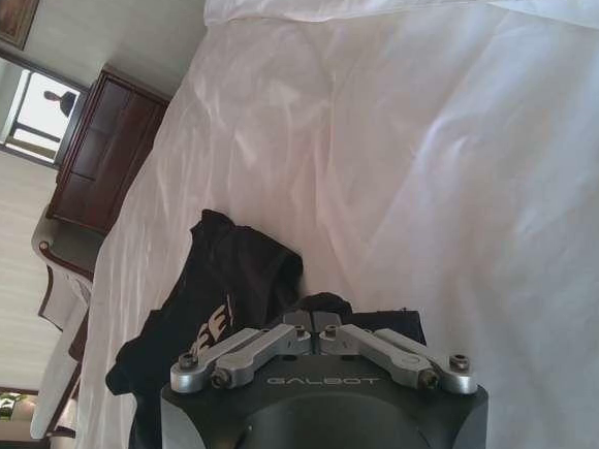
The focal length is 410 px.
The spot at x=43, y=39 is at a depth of 110 in.
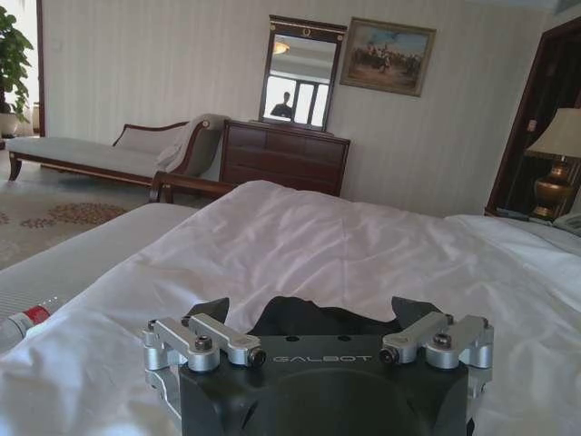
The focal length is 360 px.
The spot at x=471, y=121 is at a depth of 136 in.
